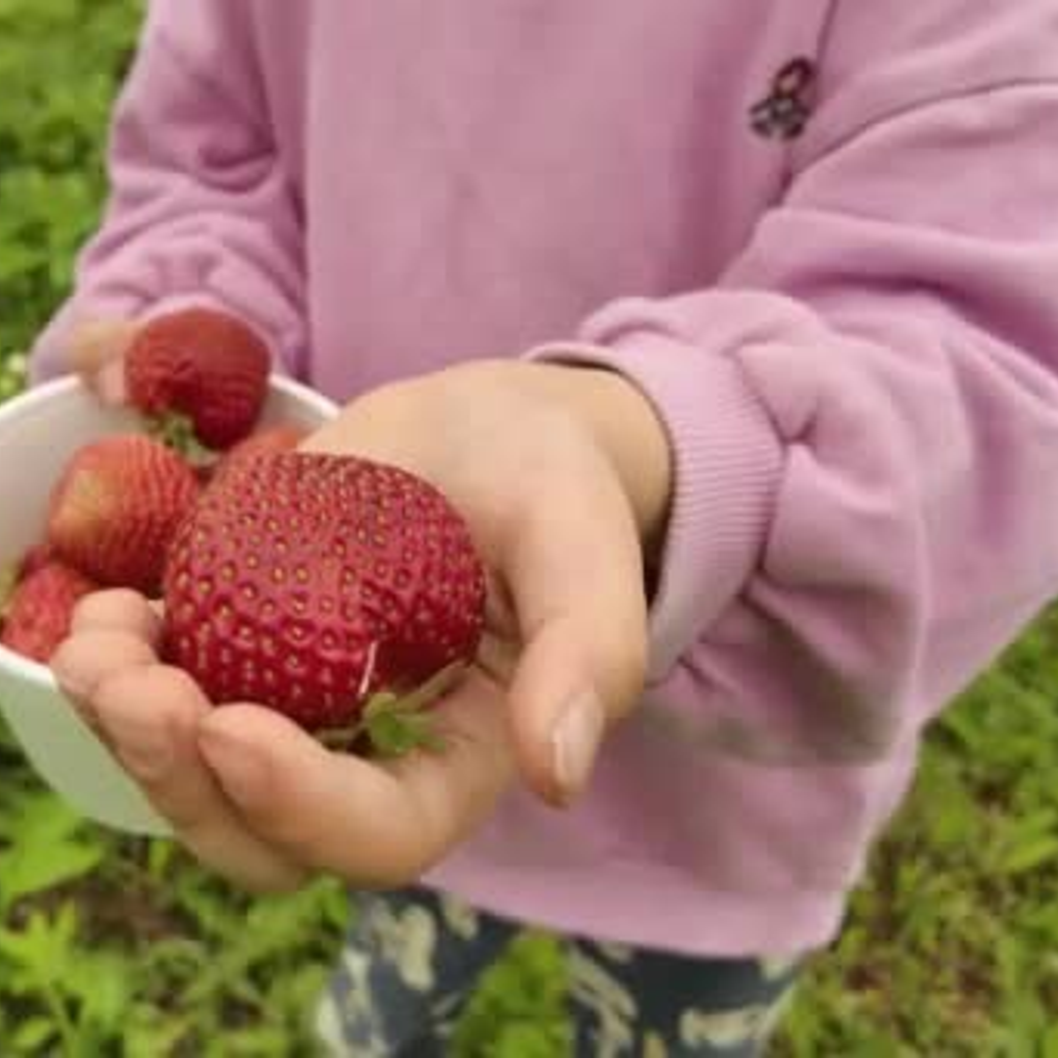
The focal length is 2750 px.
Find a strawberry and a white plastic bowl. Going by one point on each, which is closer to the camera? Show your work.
Strawberry: at (323, 595), depth ≈ 44.6 cm
White plastic bowl: at (1, 533), depth ≈ 63.1 cm
Comparison: 44.6 < 63.1
Closer: strawberry
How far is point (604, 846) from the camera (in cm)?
61.7
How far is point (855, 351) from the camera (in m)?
0.49
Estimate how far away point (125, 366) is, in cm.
61.2
